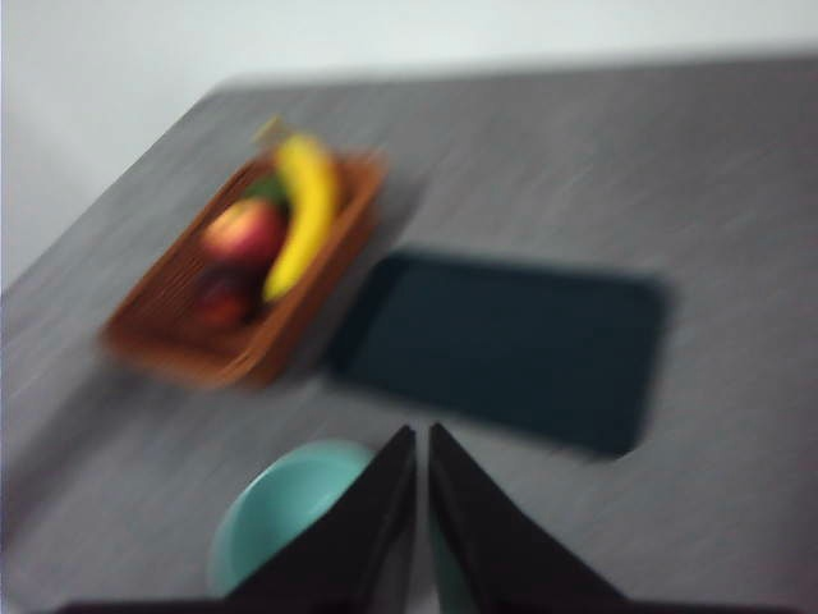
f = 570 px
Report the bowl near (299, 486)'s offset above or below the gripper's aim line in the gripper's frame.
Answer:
down: 7.6 inches
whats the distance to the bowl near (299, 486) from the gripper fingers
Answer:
12.3 inches
